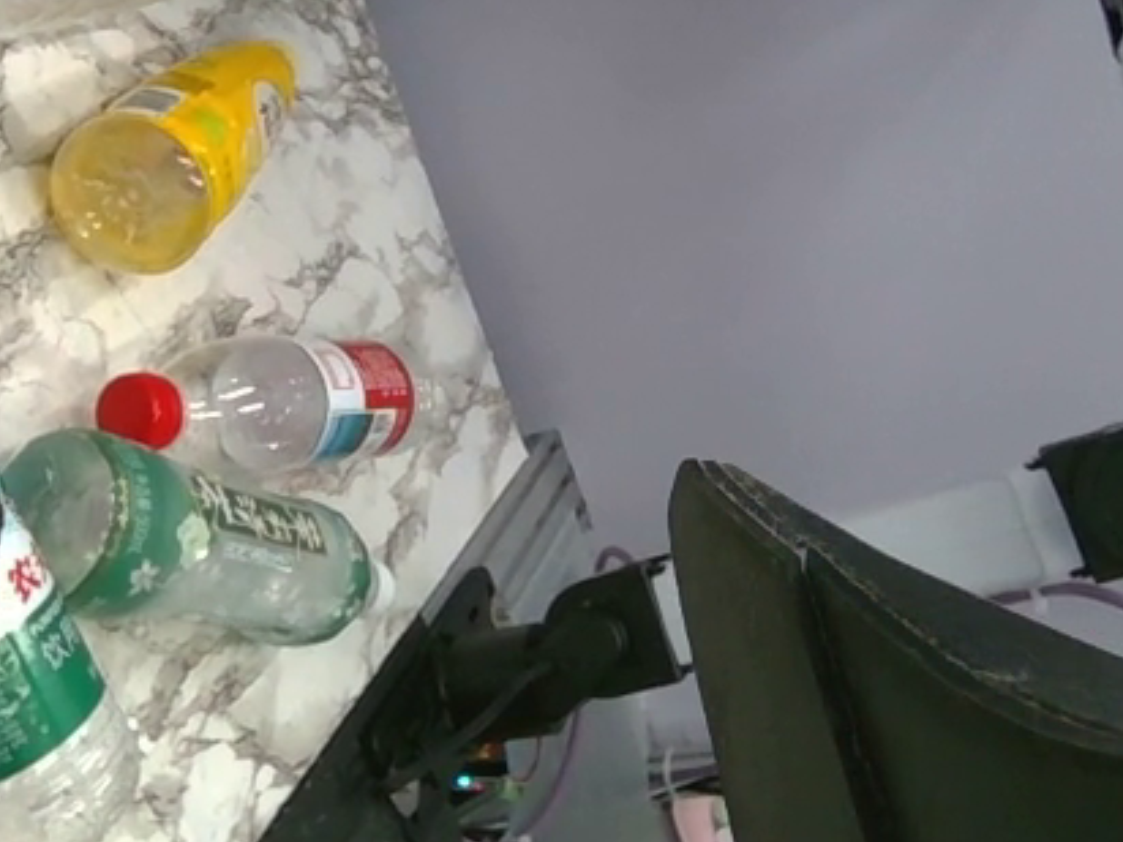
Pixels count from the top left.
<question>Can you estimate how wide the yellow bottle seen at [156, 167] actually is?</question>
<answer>0.061 m</answer>
